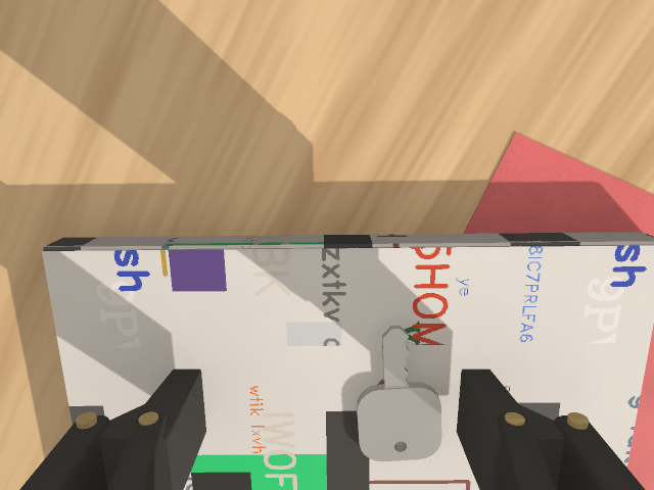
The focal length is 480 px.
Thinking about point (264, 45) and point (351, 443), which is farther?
point (351, 443)

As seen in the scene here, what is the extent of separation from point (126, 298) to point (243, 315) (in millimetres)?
36

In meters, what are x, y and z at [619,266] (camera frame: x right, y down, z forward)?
(0.086, 0.006, 0.141)

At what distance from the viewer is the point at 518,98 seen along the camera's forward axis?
0.463 ft

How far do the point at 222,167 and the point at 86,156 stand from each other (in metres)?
0.041

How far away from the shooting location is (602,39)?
137 mm

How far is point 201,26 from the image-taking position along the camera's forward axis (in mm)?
136

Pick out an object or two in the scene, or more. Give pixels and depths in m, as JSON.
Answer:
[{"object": "key", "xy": [399, 409], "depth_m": 0.151}, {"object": "book", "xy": [325, 331], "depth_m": 0.147}]

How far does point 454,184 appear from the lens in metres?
0.148

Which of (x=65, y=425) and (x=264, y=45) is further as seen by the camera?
(x=65, y=425)

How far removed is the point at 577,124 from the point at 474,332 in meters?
0.069

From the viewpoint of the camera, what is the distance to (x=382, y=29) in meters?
0.136

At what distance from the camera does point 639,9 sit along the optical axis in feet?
0.442

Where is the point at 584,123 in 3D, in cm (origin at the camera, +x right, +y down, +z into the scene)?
(7.6, -3.6, 14.3)

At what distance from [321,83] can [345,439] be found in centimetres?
11.3

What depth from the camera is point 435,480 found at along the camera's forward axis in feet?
0.531

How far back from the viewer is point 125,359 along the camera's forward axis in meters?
0.150
